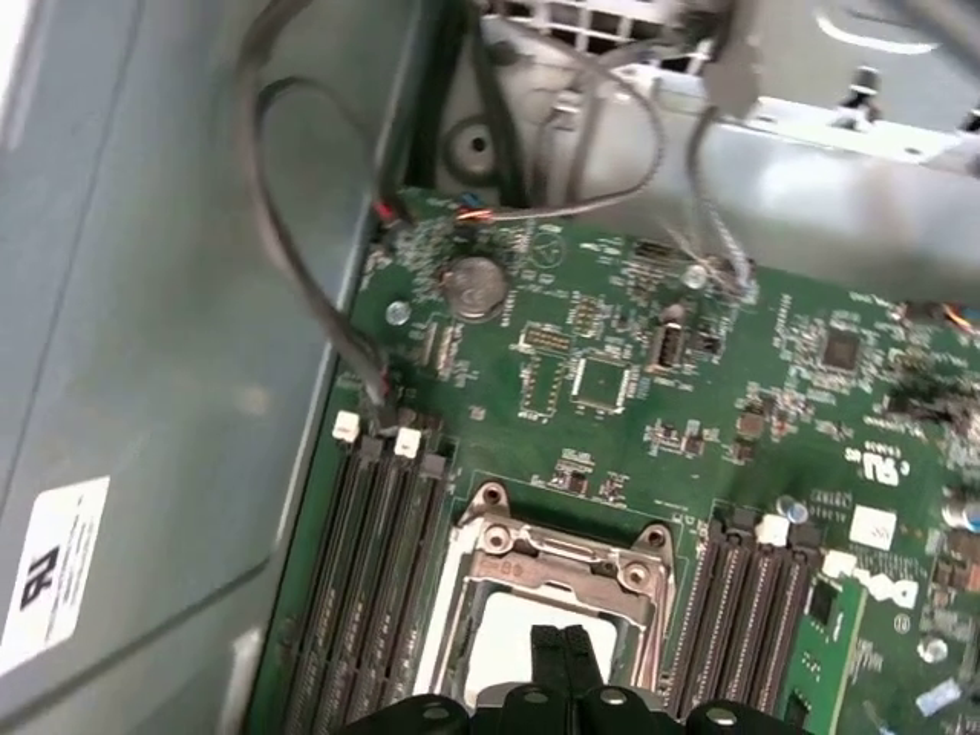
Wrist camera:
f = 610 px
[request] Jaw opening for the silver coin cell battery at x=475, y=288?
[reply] around 2.2 cm
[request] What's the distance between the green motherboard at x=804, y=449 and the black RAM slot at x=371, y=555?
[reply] around 14.8 cm
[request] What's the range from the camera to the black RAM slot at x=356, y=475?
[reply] around 20.4 cm
